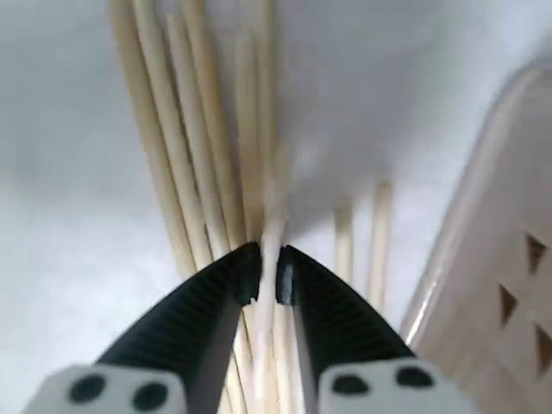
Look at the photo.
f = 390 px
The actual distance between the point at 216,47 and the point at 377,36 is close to 5.0 centimetres.
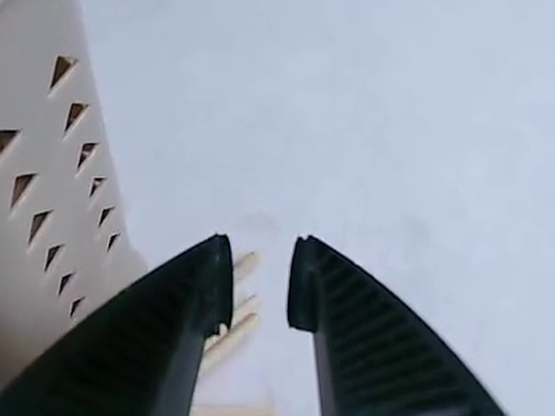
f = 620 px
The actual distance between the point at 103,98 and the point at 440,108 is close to 17.0 centimetres.
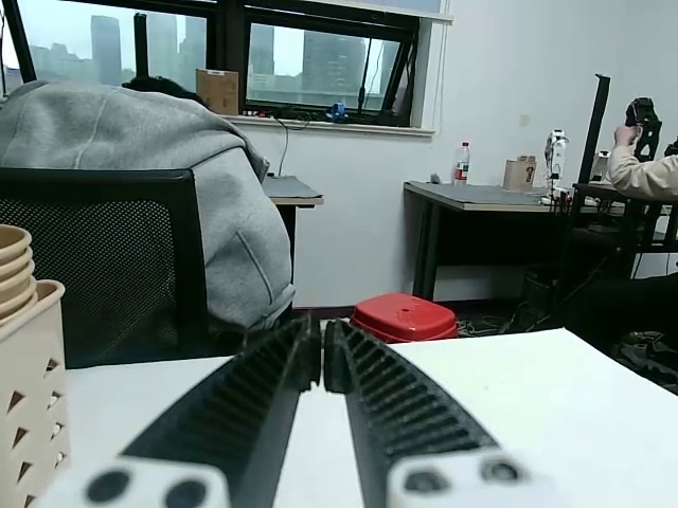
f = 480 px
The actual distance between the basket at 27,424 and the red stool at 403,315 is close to 94.3 centimetres.
